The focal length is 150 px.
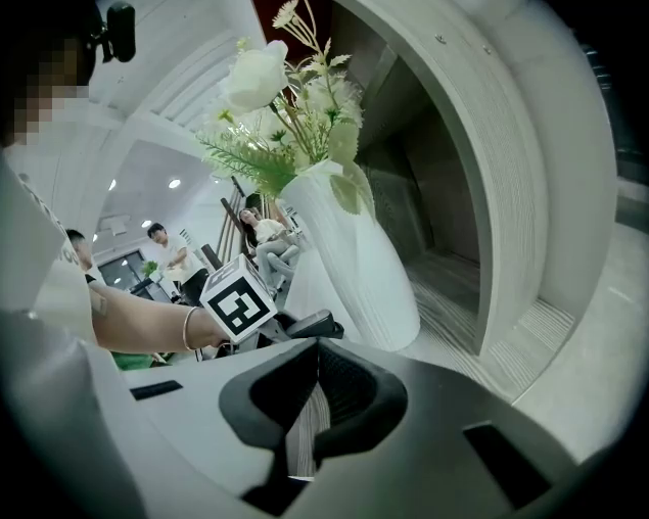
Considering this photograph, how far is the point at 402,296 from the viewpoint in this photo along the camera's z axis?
0.162 meters

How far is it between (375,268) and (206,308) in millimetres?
186

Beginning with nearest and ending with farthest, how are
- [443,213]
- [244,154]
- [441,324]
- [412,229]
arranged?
[244,154], [441,324], [443,213], [412,229]

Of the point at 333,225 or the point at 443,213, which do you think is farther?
the point at 443,213

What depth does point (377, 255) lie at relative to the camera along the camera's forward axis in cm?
14.4

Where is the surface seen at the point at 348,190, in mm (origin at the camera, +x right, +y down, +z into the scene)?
(18, -52, 110)

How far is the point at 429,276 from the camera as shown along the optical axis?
0.879 feet

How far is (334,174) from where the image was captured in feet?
0.355

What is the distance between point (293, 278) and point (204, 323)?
505 mm

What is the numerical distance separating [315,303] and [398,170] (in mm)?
371

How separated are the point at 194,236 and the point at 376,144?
391.8 cm

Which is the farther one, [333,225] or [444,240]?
[444,240]

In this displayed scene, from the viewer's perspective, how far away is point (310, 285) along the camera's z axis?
52.0 centimetres

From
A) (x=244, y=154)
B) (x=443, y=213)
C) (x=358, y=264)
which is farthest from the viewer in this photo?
(x=443, y=213)

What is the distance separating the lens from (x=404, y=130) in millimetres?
229

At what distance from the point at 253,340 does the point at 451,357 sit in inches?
9.30

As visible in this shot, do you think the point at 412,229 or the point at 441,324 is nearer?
the point at 441,324

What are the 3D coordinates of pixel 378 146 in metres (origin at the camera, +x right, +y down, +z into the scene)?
(0.109, -0.227, 0.263)

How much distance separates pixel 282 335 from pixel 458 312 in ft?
0.828

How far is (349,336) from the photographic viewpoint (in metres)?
0.251

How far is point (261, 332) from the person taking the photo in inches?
6.55

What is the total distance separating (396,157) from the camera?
0.886 feet

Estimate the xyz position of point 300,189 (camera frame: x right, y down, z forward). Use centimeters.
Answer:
(-2.0, -6.0, 12.6)
